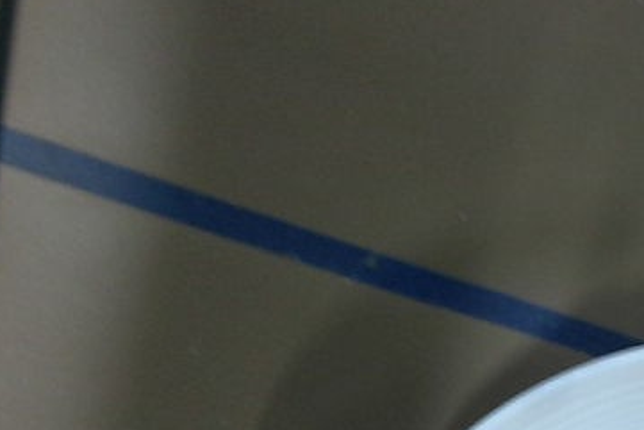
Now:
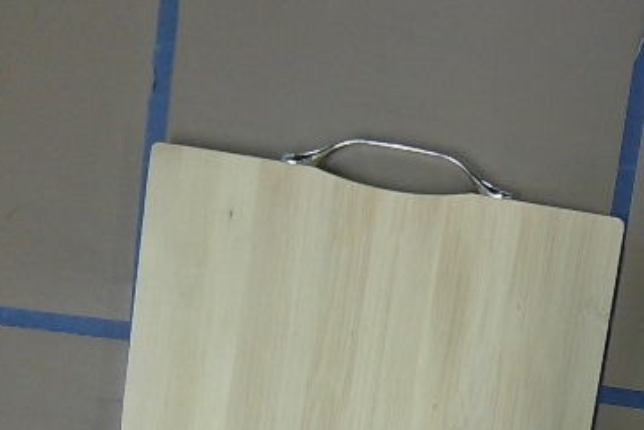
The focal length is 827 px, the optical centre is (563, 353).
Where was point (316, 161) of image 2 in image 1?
out of view
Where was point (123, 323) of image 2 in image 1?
out of view
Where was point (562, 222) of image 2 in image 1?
out of view
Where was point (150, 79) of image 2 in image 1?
out of view
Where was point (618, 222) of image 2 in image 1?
out of view
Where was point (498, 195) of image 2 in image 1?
out of view
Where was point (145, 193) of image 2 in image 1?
out of view
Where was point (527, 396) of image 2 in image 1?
out of view
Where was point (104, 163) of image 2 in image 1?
out of view
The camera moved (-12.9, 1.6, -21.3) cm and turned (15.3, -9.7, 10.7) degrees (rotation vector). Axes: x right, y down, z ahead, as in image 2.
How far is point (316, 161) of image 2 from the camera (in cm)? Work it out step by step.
In image 1: out of view, so can't triangulate
Estimated depth ≈ 42.8 cm
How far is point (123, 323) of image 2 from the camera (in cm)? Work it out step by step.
In image 1: out of view, so can't triangulate
Estimated depth ≈ 43.6 cm
